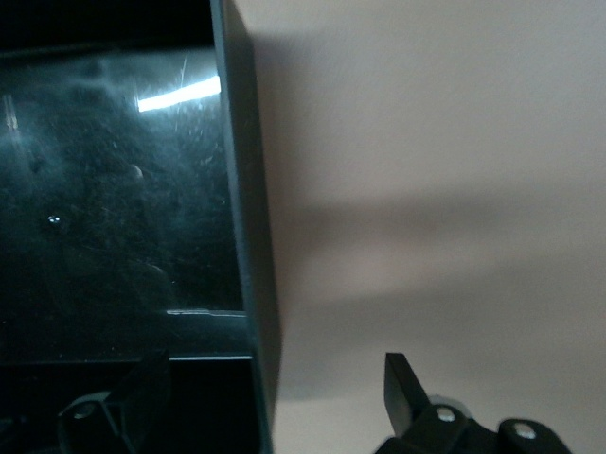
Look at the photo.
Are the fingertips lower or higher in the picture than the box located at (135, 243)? Lower.
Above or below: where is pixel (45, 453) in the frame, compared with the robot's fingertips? Below.
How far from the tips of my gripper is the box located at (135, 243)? 146 mm.
